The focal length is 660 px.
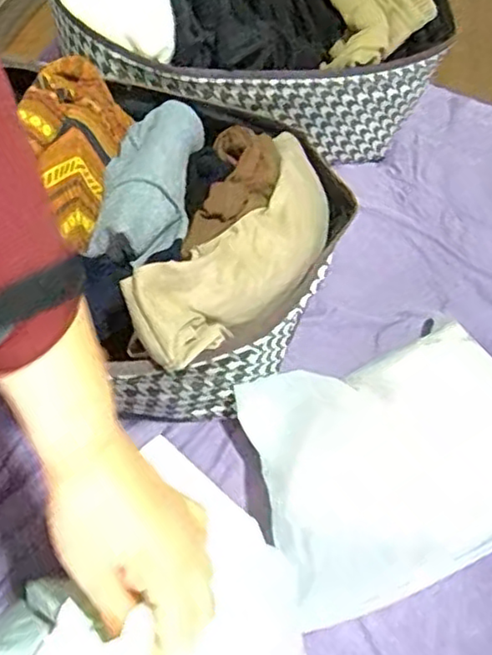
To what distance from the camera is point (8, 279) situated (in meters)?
0.308

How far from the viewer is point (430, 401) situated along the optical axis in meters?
0.700

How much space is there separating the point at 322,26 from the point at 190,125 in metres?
0.305

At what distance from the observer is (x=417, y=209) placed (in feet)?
2.929

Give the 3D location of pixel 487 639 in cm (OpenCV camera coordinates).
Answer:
(20.3, 26.1, 68.3)

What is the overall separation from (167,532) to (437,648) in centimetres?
38.7

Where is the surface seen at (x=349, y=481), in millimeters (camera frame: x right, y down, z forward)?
(87, 130, 649)

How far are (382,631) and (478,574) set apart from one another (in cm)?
11.0

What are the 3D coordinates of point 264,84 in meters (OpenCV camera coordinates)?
(0.021, -0.272, 0.708)

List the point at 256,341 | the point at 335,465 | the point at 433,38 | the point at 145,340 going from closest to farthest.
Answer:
1. the point at 145,340
2. the point at 256,341
3. the point at 335,465
4. the point at 433,38

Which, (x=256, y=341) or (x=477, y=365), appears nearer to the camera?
(x=256, y=341)

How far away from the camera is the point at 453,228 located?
2.922ft

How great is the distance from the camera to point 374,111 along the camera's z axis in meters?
0.813

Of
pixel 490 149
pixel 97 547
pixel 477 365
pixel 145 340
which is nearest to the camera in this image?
pixel 97 547

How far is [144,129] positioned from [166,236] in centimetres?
12.7

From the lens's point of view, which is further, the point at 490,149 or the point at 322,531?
the point at 490,149

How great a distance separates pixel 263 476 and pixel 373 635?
0.529ft

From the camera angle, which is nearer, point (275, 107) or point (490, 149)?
point (275, 107)

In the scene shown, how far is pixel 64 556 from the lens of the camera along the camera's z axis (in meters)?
0.366

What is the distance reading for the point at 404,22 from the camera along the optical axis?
771 millimetres

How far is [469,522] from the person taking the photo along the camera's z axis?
659 millimetres

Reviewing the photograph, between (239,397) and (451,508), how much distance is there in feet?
0.673

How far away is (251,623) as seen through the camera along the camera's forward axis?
50.1 centimetres
